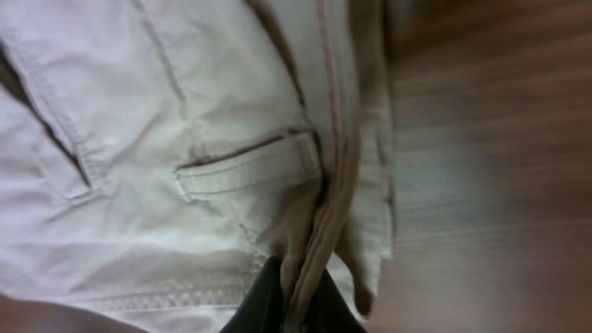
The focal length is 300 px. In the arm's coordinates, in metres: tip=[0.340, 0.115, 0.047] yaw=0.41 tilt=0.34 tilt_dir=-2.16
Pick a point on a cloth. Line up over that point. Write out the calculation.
Cloth: pixel (206, 110)
Where the gripper would land: (327, 178)
Error right in the picture ≈ -0.051 m
Error up in the picture ≈ 0.031 m
Picture right, in the arm's axes = (cos(yaw), sin(yaw)) = (cos(0.41), sin(0.41)) = (0.917, 0.399)
Picture up, in the arm's axes = (-sin(yaw), cos(yaw)) = (-0.399, 0.917)
Move = error right × picture right + error up × picture up = -0.051 × (0.917, 0.399) + 0.031 × (-0.399, 0.917) = (-0.059, 0.008) m
Goal = tip + move = (0.340, 0.115) + (-0.059, 0.008) = (0.281, 0.123) m
Distance to move = √((-0.059)² + 0.008²) = 0.060 m
Lined up already (within 0.02 m)? 0.060 ≥ 0.02, so no
